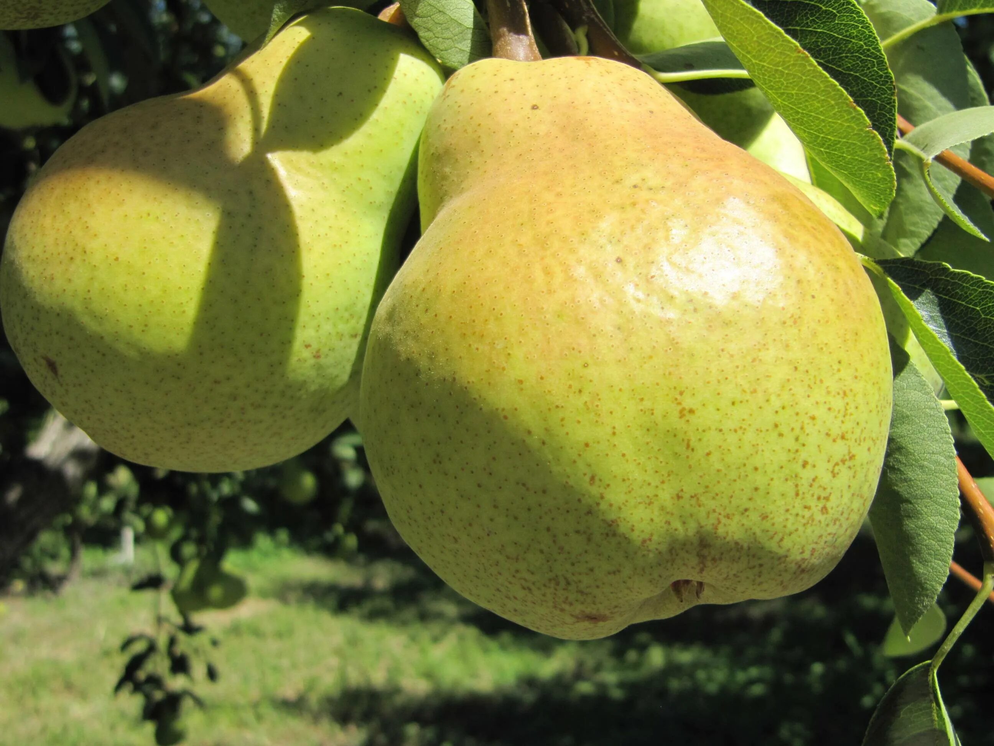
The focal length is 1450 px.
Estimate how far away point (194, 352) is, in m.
0.258
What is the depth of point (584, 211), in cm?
22.4
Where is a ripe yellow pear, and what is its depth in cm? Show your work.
Position in the image: (616, 359)
Endpoints: (493, 61), (724, 602)
Apparent size = sqrt((724 - 493)^2 + (602 - 61)^2) = 588 px
Real size ≈ 9.0 cm
Distance = focal length * real size / apparent size = 1450 * 9.0 / 588 = 22.2 cm
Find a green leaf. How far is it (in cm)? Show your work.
Position in the image: (915, 495)
Endpoints: (905, 352), (909, 631)
Apparent size = sqrt((909 - 905)^2 + (631 - 352)^2) = 279 px
Real size ≈ 4.9 cm
Distance = focal length * real size / apparent size = 1450 * 4.9 / 279 = 25.5 cm
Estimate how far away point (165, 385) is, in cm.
26.1
